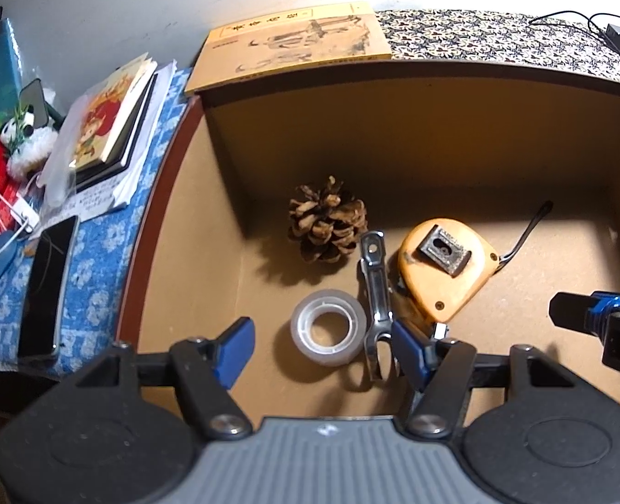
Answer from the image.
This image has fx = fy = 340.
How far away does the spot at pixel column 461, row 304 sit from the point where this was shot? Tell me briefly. 6.9 inches from the camera.
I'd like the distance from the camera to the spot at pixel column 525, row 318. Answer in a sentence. I'd say 7.0 inches.
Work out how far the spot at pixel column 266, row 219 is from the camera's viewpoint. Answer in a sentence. It's about 9.5 inches away.
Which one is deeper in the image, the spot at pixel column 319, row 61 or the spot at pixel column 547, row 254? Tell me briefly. The spot at pixel column 319, row 61, I'd say.
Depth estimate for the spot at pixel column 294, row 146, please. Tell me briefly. Approximately 7.7 inches.
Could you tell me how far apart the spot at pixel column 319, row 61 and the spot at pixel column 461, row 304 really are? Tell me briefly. Close to 11.5 inches.
